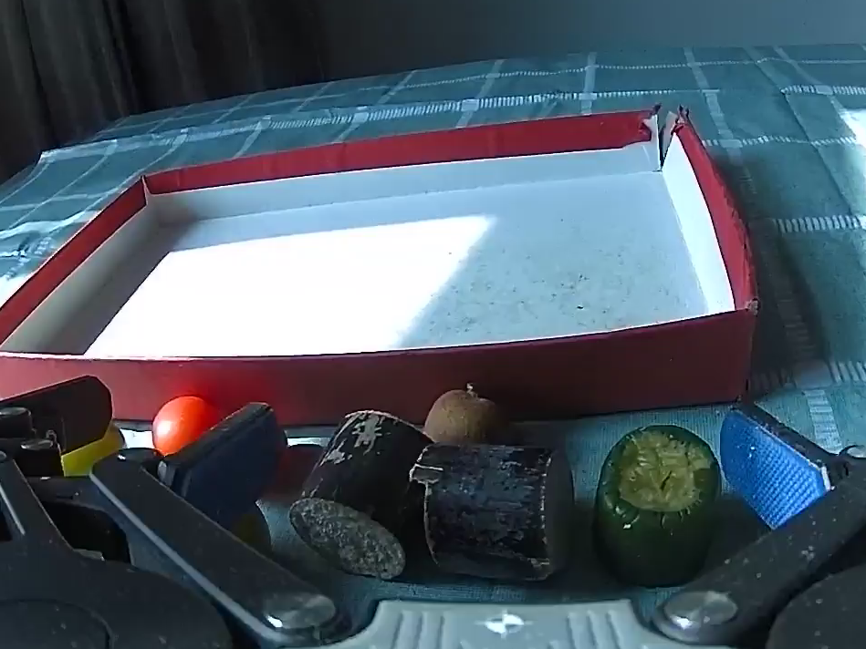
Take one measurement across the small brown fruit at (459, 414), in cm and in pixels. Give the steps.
Physical span ≈ 2.2 cm
Edge pixels: (428, 414), (505, 414)
Span in the image = 505 − 428 = 77 px
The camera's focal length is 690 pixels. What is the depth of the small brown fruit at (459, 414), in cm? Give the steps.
Distance = focal length × physical span / span in the image = 690 × 2.2 / 77 = 19.7 cm
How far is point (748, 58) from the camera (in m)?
0.58
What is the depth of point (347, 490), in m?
0.16
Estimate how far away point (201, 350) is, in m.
0.27
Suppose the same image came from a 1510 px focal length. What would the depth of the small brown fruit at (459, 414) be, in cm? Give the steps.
Distance = focal length × physical span / span in the image = 1510 × 2.2 / 77 = 43.1 cm
